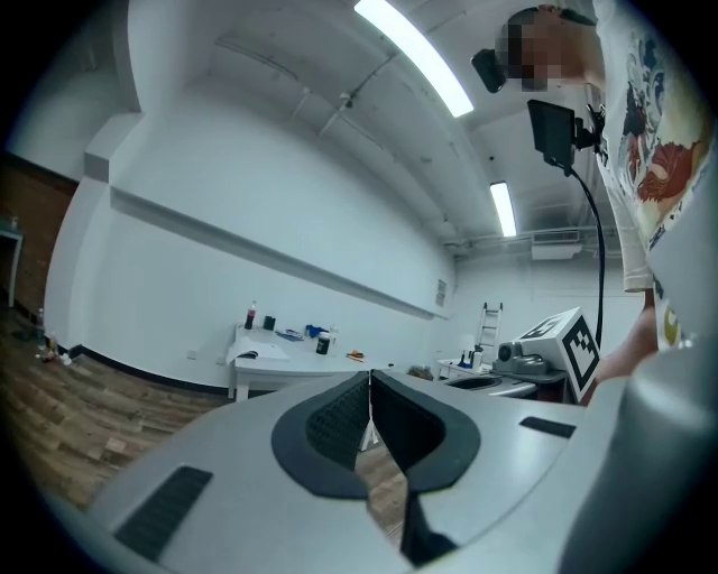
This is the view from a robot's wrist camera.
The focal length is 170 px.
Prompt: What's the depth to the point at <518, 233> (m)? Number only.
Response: 2.338

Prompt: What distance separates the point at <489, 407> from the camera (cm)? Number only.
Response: 5.5

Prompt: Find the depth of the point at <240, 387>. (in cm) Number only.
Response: 59.9

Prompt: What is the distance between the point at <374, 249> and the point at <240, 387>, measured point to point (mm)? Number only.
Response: 2025

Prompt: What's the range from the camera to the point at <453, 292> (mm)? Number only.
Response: 3905

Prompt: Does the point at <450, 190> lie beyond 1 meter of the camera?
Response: yes

